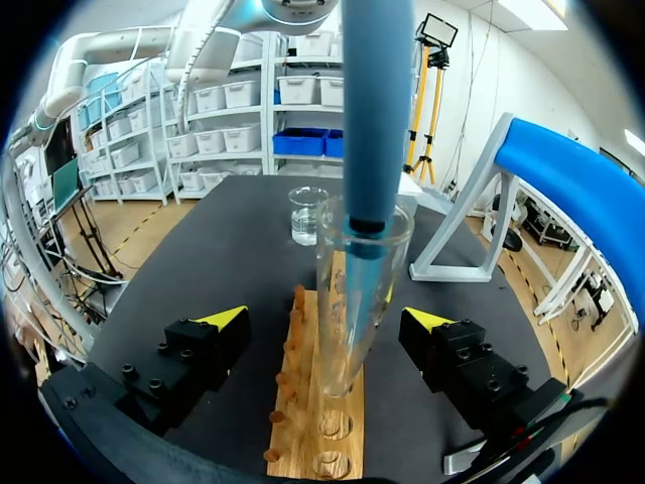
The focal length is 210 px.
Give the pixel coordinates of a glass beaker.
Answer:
[307, 214]

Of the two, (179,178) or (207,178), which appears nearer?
(207,178)

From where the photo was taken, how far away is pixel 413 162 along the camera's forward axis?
2.082 meters

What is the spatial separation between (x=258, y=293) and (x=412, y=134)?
62.73 inches

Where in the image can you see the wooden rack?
(317, 429)

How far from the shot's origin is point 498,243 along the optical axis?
254mm

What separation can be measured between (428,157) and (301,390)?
1.949 m

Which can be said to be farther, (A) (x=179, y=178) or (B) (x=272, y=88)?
(A) (x=179, y=178)

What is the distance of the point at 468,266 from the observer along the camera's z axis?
335mm

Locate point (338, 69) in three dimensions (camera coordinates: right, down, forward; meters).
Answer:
(0.106, -1.569, 1.562)

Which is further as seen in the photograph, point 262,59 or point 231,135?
point 231,135

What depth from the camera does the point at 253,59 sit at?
51.24 inches

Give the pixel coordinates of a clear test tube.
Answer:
[352,323]

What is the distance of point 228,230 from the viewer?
386 millimetres

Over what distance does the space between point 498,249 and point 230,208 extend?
1.789 feet

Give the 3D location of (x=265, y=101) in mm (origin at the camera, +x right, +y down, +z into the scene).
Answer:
(-492, -1073, 1414)

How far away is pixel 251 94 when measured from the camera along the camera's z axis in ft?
4.660

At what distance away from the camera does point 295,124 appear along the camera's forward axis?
6.623ft

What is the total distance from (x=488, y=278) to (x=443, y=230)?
15.4cm

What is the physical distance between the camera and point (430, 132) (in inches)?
61.97
